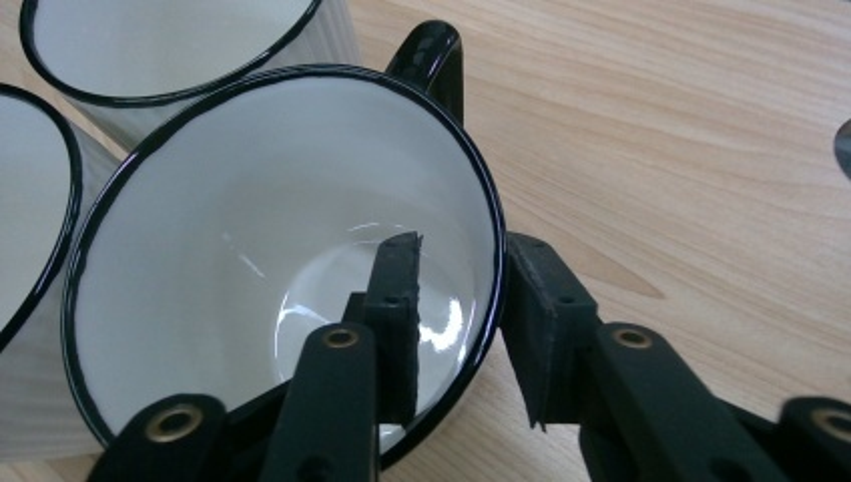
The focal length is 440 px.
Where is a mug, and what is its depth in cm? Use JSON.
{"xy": [57, 165], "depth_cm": 11.8}
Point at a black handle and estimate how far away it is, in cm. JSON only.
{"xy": [426, 65], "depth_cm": 11.8}
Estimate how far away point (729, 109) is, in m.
0.196
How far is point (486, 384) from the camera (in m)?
0.160
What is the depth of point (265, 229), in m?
0.129
